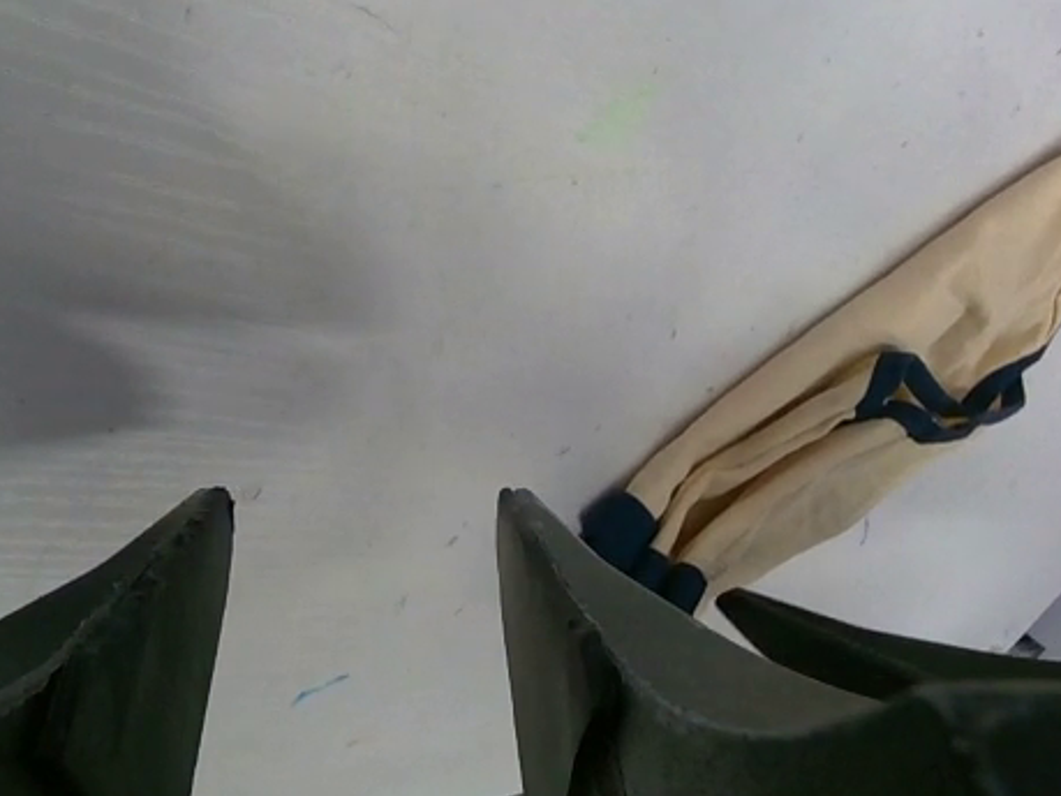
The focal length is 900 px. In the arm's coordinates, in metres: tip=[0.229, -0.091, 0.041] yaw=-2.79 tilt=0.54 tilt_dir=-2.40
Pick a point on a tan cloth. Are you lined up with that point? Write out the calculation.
Tan cloth: pixel (768, 475)
Where the gripper would land: (289, 387)
Error right in the image ≈ 0.147 m
Error up in the image ≈ -0.084 m
Image right, in the arm's axes = (cos(yaw), sin(yaw)) = (cos(-2.79), sin(-2.79)) = (-0.939, -0.344)
Image up, in the arm's axes = (-sin(yaw), cos(yaw)) = (0.344, -0.939)
Move = error right × image right + error up × image up = 0.147 × (-0.939, -0.344) + (-0.084) × (0.344, -0.939) = (-0.167, 0.028) m
Target = tip + move = (0.229, -0.091) + (-0.167, 0.028) = (0.062, -0.063) m
Length of the move = √((-0.167)² + 0.028²) = 0.169 m
Lined up (within 0.02 m)? 0.169 ≥ 0.02, so no
